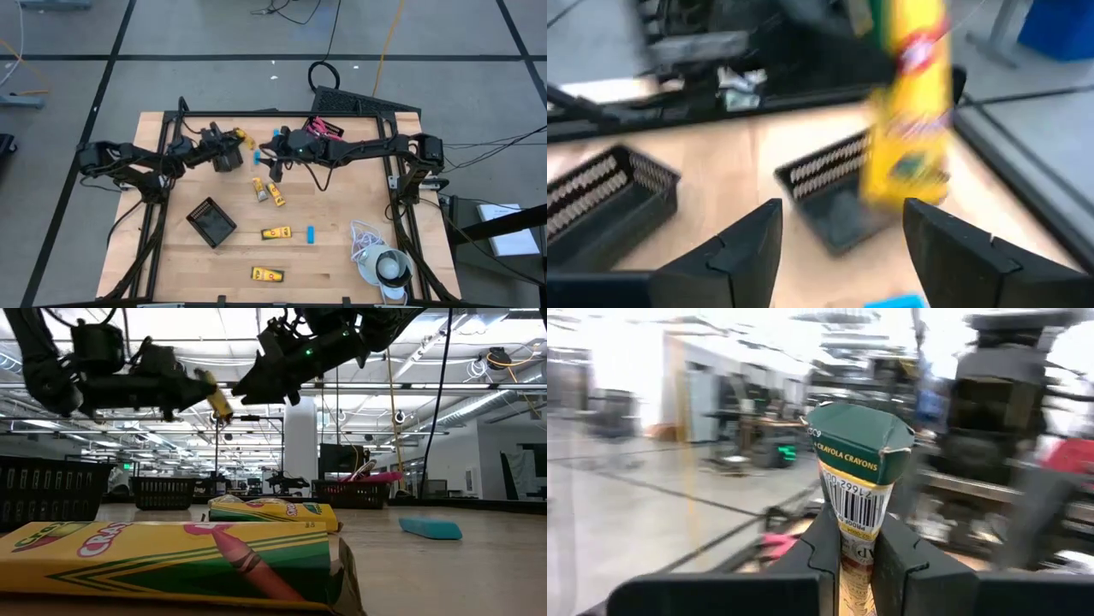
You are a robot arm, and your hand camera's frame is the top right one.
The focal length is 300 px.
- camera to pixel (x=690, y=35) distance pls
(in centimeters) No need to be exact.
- 15 cm.
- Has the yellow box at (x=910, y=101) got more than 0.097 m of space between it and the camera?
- Yes.
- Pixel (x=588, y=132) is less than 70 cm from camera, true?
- Yes.
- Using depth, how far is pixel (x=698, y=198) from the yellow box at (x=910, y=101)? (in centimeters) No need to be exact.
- 31 cm.
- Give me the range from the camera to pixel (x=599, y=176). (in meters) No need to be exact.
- 0.34 m.
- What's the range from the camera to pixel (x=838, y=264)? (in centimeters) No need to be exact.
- 30 cm.
